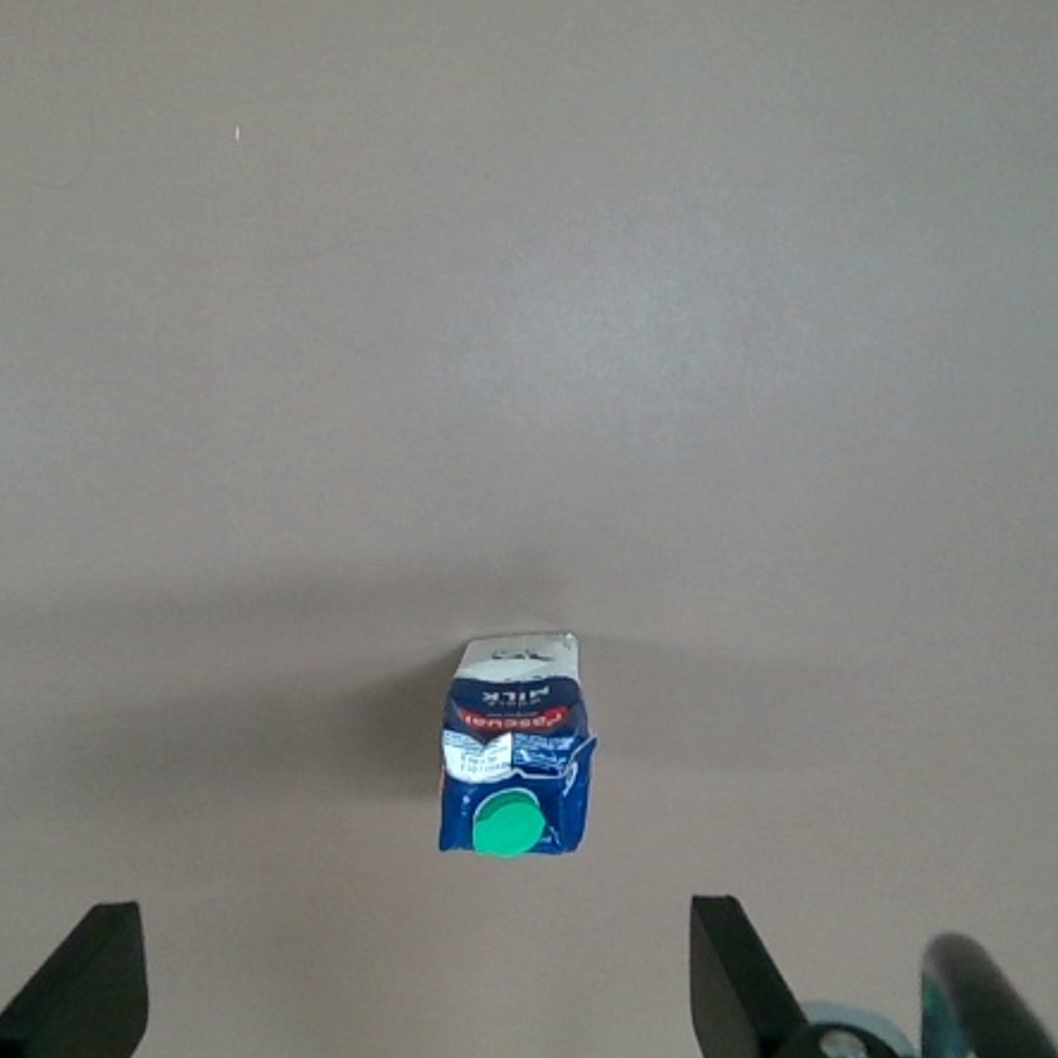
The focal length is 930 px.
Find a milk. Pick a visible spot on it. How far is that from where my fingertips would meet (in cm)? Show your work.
Where the fingertips would meet: pixel (417, 913), depth ≈ 16.4 cm
Milk: pixel (517, 777), depth ≈ 43.2 cm
Forward = object depth − fingertip depth = 43.2 − 16.4 = 26.8 cm
Right of the fingertips ≈ 2.9 cm
Down from the fingertips ≈ 3.4 cm
Straight-line distance = √(forward² + right² + down²) = √(26.8² + 2.9² + 3.4²) = 27.2 cm
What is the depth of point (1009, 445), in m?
0.600
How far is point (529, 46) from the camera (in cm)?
56.9
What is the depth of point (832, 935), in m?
0.655
